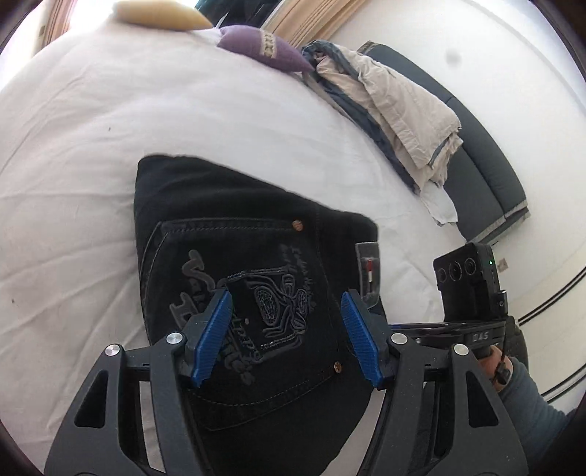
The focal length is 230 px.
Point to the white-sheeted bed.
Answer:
[91,146]

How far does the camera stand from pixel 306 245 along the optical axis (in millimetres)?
225

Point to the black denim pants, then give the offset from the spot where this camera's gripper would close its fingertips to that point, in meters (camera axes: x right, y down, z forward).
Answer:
[234,256], offset (-0.040, -0.019, 0.039)

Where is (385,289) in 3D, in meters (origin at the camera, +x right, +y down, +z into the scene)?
(0.168, 0.090, 0.355)

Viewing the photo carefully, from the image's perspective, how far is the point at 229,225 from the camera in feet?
0.58

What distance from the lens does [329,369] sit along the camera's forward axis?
188mm

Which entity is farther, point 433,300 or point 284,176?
point 433,300

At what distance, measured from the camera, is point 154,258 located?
0.438 feet

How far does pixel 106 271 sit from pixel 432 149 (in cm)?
114.6

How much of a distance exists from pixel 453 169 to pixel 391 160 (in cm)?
77.5

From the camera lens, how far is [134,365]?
0.189 ft

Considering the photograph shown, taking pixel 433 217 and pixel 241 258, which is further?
pixel 433 217

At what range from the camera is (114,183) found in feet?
0.56

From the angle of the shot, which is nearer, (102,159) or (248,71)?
(102,159)

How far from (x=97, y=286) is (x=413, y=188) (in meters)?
1.18

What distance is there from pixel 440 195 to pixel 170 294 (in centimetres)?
140.7

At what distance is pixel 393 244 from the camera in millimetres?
474

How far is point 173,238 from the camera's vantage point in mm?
143

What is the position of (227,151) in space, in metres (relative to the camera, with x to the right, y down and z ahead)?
(-0.087, -0.125, 0.304)
